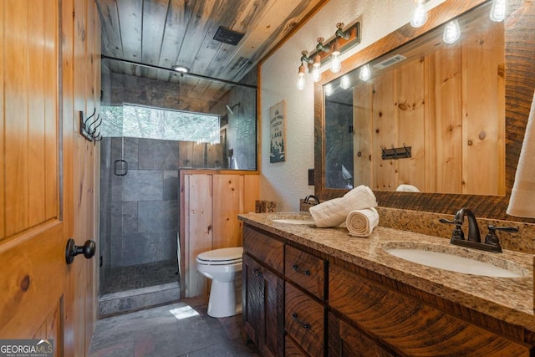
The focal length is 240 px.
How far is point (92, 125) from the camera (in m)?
1.430
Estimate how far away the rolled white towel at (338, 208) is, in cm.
122.1
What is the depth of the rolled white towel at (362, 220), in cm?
107.7
